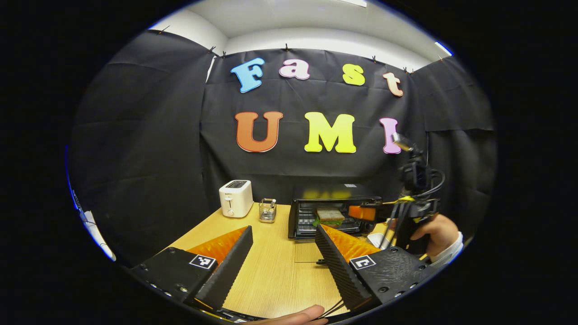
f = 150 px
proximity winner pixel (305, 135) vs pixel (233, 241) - pixel (233, 241)
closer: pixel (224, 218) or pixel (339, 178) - pixel (224, 218)
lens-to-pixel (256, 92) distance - 79.5 cm
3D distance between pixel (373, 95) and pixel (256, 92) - 81.6 cm
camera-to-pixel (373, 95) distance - 78.2 cm
